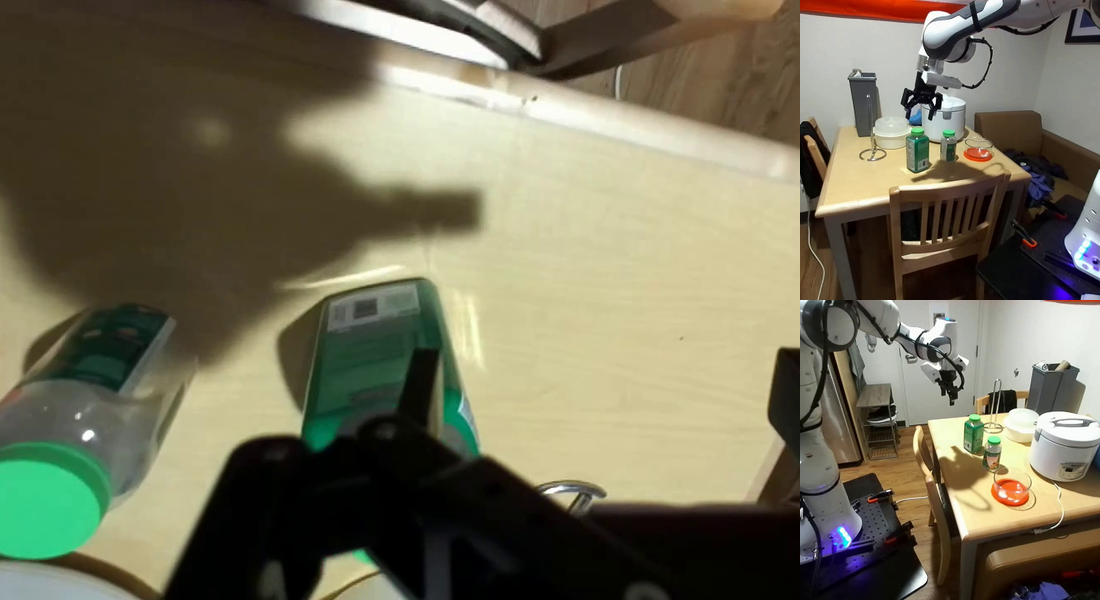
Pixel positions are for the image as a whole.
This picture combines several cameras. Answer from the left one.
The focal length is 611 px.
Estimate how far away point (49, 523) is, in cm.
28.7
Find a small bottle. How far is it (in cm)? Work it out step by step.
Position in the image: (89, 416)
Opposite edges: (19, 382), (138, 486)
Size in the image = sqrt((138 - 19)^2 + (486 - 382)^2) = 158 px
Actual size: about 7.8 cm
Depth = focal length * actual size / size in the image = 611 * 7.8 / 158 = 30.2 cm
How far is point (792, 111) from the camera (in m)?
1.250
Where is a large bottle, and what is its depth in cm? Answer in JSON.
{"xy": [370, 341], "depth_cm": 36.1}
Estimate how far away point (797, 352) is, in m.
0.146
